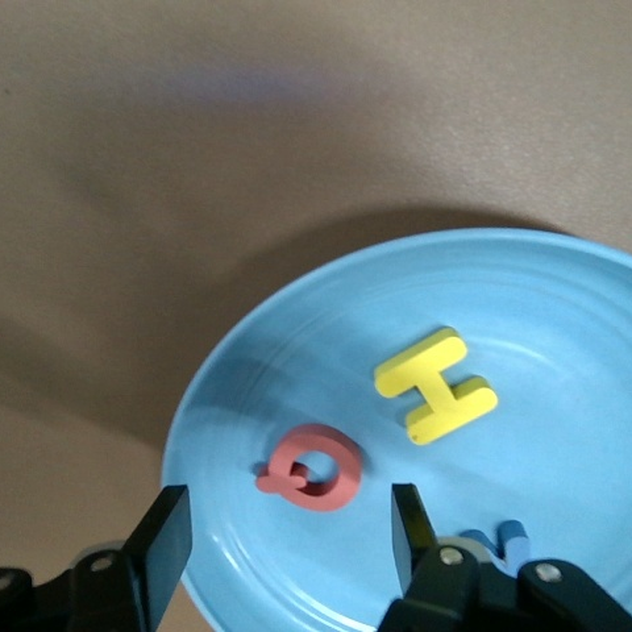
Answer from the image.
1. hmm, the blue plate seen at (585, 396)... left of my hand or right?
right
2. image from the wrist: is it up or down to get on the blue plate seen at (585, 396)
up
